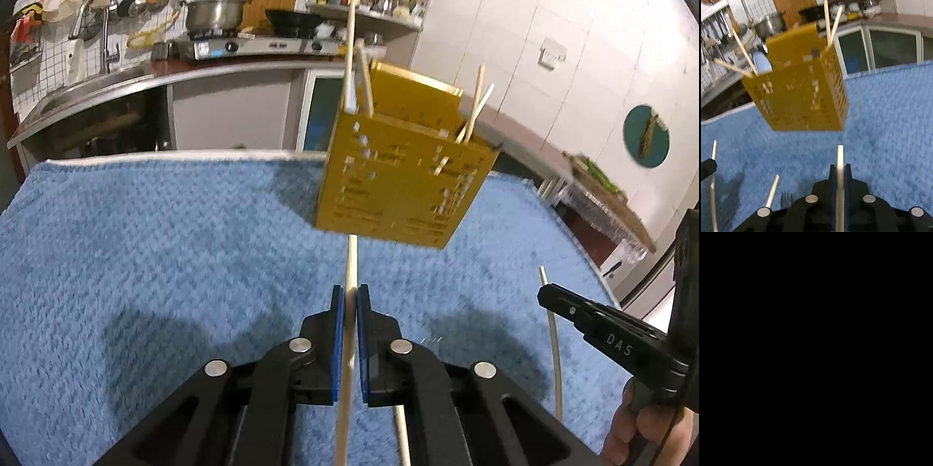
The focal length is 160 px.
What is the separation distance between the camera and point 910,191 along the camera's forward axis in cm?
14.4

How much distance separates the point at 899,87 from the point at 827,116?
0.176m

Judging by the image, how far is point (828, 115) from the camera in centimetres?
24.4

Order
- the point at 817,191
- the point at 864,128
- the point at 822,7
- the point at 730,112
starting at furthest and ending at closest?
the point at 822,7 → the point at 730,112 → the point at 864,128 → the point at 817,191

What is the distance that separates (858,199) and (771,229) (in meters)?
0.052

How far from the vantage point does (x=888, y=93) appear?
0.955 ft

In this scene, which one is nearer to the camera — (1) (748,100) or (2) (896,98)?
(2) (896,98)

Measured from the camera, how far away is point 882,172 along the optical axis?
17.8 centimetres

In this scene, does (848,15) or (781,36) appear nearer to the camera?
(781,36)

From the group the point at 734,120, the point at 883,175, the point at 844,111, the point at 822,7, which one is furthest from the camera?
the point at 822,7

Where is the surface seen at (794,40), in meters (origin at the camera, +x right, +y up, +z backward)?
(-0.043, 0.132, -0.251)

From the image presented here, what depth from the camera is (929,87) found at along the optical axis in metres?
0.264

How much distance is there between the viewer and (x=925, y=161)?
6.43 inches

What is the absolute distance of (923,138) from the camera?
18.9 centimetres

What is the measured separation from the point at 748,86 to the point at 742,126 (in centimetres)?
17.9

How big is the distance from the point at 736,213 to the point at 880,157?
9.82 inches

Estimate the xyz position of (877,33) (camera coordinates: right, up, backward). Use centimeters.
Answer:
(45.7, 67.5, -105.3)

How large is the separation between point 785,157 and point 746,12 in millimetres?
1533

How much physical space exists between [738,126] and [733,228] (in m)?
0.280

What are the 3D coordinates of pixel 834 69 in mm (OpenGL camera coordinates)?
(25, 72, -231)

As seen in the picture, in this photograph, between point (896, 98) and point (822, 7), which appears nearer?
point (896, 98)

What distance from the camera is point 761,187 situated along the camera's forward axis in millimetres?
223

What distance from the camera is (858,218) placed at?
0.214ft
